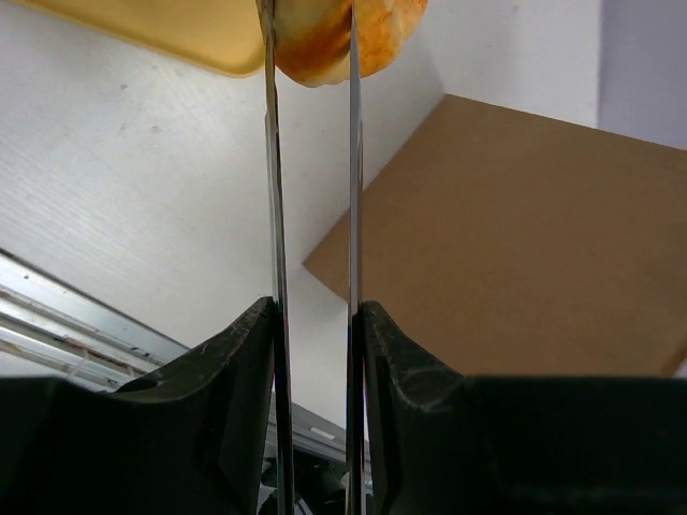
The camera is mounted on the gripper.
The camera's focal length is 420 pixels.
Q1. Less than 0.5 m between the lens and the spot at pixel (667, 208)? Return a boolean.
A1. True

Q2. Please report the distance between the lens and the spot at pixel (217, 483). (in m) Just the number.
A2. 0.077

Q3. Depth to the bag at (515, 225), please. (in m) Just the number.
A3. 0.360

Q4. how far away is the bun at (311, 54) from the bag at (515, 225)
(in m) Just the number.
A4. 0.268

